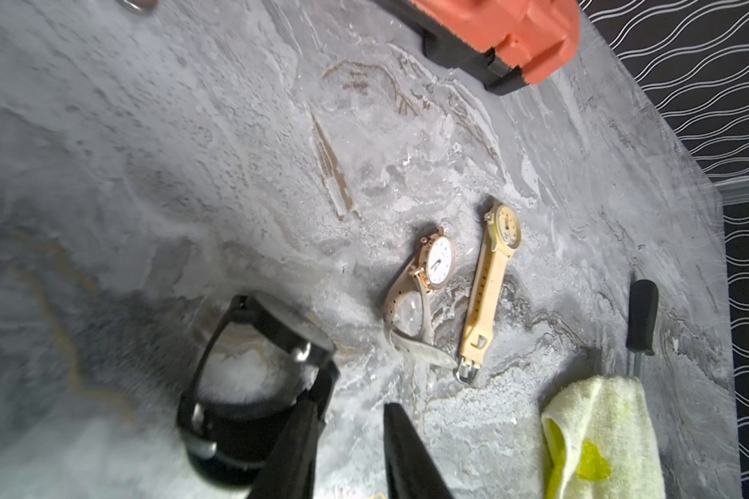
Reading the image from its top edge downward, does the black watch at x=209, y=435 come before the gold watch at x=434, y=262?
No
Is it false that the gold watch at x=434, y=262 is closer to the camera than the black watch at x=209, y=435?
Yes
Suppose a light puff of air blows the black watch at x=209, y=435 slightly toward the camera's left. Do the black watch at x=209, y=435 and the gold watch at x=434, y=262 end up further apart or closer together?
Further apart
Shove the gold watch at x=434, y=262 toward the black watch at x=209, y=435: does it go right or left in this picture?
Left
